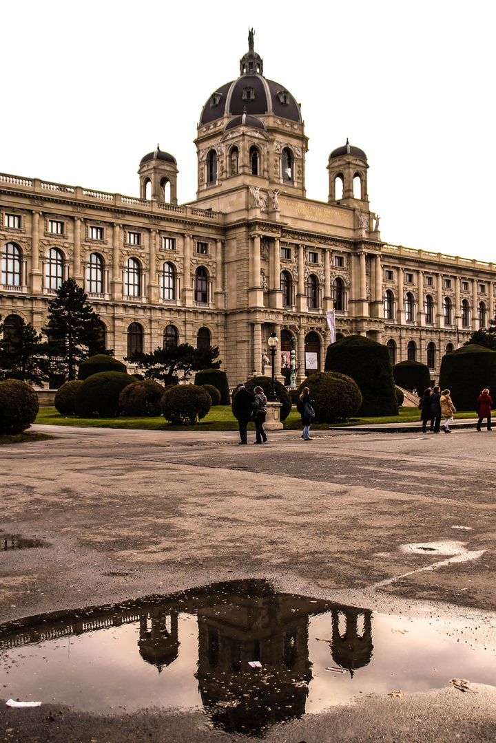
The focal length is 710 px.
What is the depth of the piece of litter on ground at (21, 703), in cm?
336.5
